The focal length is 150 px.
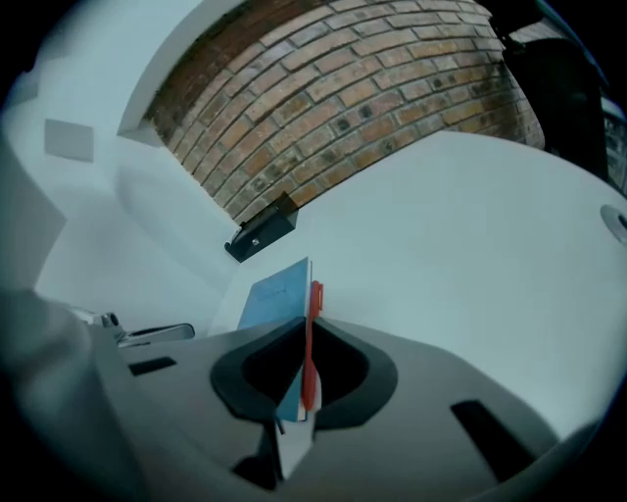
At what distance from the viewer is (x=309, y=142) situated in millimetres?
381

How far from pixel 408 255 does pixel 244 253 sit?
0.441 meters

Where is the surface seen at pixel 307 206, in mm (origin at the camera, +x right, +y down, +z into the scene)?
(-19, -137, 480)

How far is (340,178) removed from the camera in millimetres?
443

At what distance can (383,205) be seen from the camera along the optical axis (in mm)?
240

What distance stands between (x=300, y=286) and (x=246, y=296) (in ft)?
0.553

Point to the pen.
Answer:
(314, 299)

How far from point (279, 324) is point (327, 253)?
6.41 inches

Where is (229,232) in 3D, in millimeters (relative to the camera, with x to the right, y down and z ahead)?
(-309, -55, 509)

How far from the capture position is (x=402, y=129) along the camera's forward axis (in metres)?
0.337

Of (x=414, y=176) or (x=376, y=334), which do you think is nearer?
(x=376, y=334)

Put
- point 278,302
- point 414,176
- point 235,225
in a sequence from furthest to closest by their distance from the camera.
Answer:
point 235,225 → point 414,176 → point 278,302

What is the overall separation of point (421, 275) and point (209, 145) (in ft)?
2.057

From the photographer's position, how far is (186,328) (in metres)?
0.148

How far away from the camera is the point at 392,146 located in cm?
37.1

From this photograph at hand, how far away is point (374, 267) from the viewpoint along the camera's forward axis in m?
0.172

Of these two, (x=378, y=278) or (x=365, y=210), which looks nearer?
(x=378, y=278)

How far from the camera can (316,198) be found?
47.9 cm
